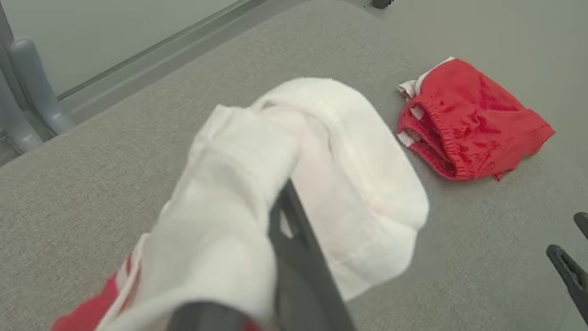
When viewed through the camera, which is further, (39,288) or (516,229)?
(516,229)

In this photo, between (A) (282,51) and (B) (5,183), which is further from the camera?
(A) (282,51)

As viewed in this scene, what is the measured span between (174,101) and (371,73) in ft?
0.820

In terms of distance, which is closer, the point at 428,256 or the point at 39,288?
the point at 39,288

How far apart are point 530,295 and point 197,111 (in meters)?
0.379

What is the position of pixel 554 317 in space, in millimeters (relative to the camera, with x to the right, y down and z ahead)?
(246, 145, 436)

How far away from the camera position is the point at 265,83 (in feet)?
1.673

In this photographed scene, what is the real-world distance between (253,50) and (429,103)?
0.217m

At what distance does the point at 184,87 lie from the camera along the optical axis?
0.476 m

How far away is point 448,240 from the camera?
0.451 meters

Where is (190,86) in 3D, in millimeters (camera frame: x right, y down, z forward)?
(-116, -89, 480)

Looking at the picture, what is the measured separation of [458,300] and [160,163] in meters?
0.307

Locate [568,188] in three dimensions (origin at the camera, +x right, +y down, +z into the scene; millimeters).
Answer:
(314, 26, 529)

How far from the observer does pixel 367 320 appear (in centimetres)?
38.5

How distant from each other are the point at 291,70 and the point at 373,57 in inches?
4.56

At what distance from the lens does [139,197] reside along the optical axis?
15.16 inches

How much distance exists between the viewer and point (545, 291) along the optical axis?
44.8 centimetres

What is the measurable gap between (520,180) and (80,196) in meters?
0.468

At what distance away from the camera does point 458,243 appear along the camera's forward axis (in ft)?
1.479

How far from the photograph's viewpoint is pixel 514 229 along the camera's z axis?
0.478 metres

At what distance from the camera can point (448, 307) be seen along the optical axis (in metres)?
0.412
